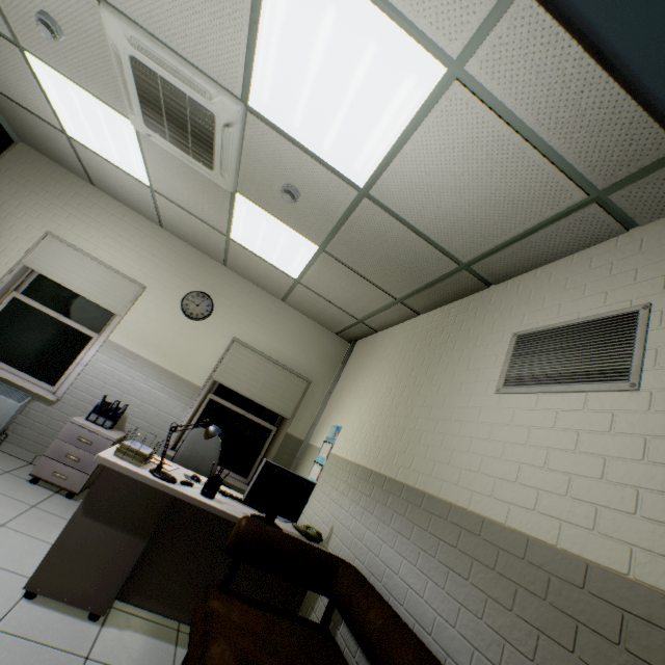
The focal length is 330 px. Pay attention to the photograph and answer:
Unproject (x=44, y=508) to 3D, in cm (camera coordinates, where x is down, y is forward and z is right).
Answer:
(163, 307, -266)

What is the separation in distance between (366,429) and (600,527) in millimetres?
2209

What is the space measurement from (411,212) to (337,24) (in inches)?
46.1

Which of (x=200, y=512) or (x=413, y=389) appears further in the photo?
(x=413, y=389)

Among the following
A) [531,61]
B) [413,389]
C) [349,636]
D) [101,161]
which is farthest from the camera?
[101,161]

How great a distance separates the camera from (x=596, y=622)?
1.12 meters

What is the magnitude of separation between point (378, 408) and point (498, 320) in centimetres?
146

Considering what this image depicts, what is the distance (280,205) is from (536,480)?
9.21 ft

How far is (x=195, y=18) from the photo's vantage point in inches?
74.8

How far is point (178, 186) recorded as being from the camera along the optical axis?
3598mm

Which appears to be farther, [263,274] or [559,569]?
[263,274]

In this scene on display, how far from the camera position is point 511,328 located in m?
2.26

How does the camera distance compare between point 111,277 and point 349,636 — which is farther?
point 111,277

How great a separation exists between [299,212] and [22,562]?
334 cm

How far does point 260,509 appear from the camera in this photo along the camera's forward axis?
2.85m

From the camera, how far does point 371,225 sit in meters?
2.76

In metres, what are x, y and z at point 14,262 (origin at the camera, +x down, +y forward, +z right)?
(-0.87, 4.14, -3.97)

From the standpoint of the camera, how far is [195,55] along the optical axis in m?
2.11

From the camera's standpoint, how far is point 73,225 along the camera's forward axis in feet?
14.6

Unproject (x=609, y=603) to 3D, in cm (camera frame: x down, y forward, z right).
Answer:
(91, 112, 93)

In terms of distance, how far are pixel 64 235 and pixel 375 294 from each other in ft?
13.7

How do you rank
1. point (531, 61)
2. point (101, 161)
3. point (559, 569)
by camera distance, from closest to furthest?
point (559, 569) < point (531, 61) < point (101, 161)

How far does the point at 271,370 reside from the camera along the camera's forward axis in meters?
4.93
